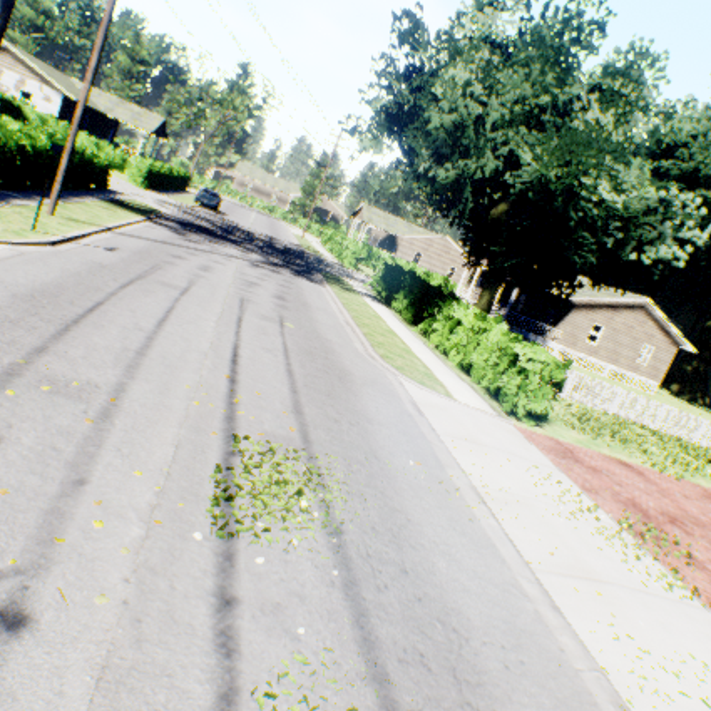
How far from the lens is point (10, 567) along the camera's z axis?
4241 millimetres

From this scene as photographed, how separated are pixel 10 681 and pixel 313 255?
41.5 meters

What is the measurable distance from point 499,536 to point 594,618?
1.58m

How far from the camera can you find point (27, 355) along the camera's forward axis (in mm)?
7662

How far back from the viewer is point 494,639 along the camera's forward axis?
537 centimetres

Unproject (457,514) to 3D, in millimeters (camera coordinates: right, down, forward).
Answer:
(1505, 2296, 7799)

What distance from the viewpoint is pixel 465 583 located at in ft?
20.2

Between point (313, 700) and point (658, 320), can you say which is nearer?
point (313, 700)

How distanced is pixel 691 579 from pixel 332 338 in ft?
34.9

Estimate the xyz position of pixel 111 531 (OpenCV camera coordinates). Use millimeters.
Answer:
(-2134, 1536, 4983)

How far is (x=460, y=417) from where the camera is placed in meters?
12.8

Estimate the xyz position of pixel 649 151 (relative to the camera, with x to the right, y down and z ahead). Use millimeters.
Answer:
(28209, -19575, 48356)

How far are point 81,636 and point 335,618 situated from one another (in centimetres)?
202

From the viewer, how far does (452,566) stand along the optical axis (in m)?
6.41

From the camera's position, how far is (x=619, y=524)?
992 centimetres

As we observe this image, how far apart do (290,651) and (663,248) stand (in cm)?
1898

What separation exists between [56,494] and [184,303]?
28.8 ft

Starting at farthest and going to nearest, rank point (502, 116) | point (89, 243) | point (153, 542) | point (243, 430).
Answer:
point (502, 116), point (89, 243), point (243, 430), point (153, 542)

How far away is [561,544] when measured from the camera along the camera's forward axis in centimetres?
799

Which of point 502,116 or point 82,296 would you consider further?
point 502,116

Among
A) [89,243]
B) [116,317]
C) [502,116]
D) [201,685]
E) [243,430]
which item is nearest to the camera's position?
[201,685]

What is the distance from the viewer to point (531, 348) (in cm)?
1513

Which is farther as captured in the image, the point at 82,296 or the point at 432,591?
the point at 82,296
